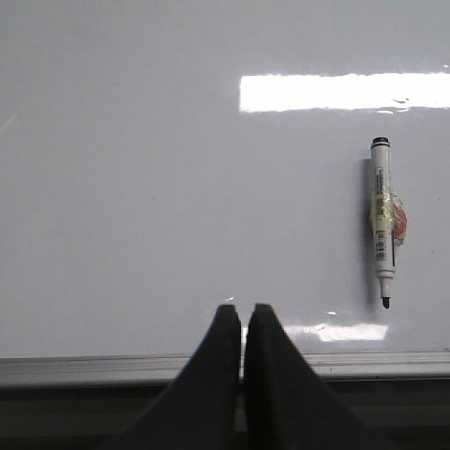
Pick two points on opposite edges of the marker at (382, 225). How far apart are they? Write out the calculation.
True span: about 13.5 cm
Opposite edges: (381, 137), (384, 306)
Span in the image = sqrt((384 - 381)^2 + (306 - 137)^2) = 169 px
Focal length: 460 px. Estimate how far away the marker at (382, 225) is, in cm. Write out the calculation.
Depth = focal length * true span / span in the image = 460 * 13.5 / 169 = 36.7 cm
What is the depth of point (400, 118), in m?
0.411
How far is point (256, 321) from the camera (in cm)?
10.3
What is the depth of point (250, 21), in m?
0.440
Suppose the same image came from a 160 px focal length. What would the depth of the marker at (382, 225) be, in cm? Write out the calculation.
Depth = focal length * true span / span in the image = 160 * 13.5 / 169 = 12.8 cm
